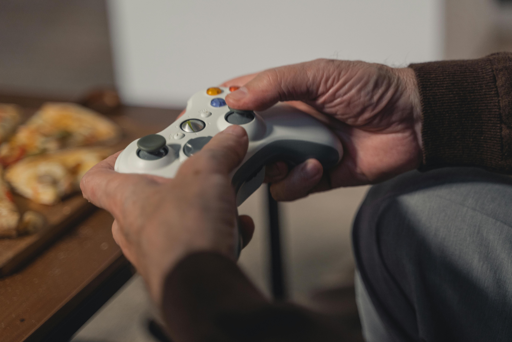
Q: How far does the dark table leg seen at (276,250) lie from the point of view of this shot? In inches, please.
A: 21.4 in
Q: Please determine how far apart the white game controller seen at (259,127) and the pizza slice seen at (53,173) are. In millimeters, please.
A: 185 mm
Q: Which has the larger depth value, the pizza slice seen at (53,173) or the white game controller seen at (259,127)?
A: The pizza slice
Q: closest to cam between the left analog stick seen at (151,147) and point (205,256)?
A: Point (205,256)
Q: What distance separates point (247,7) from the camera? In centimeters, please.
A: 71.5 cm
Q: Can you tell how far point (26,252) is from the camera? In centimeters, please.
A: 33.0 cm
